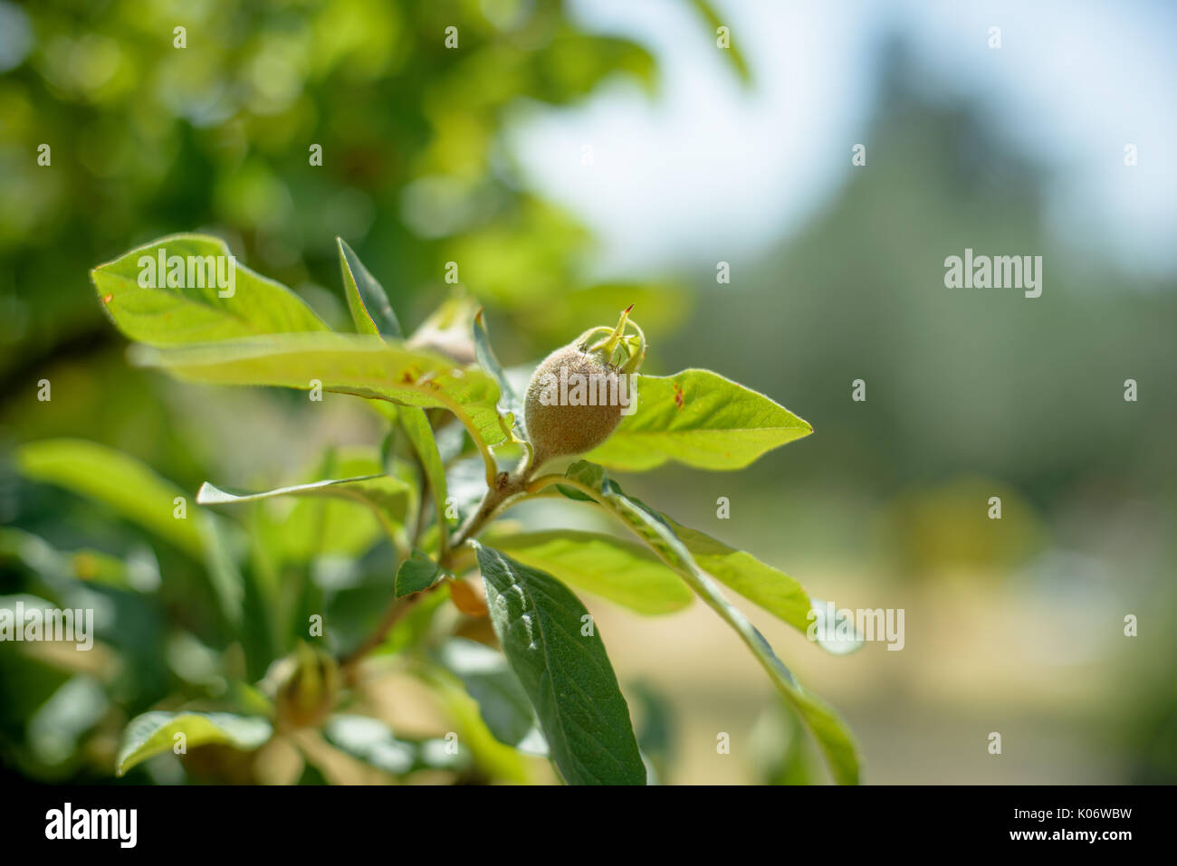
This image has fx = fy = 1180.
### Given 6.9 inches, is the stem at pixel (446, 557) nearer the camera than that?
Nope.

### Is the pale green leaf at pixel (337, 369) nearer to the point the photo was taken from than the dark green leaf at pixel (561, 672)?
Yep.

### So how far away from us is the unripe fruit at pixel (583, 391) in this picture? A rough figure will do. Tell me briefly.
8 inches.

### What distance separates the spot at (598, 402) from the camera? A rough figure will do. Tell me briefly.
Estimated at 8 inches.

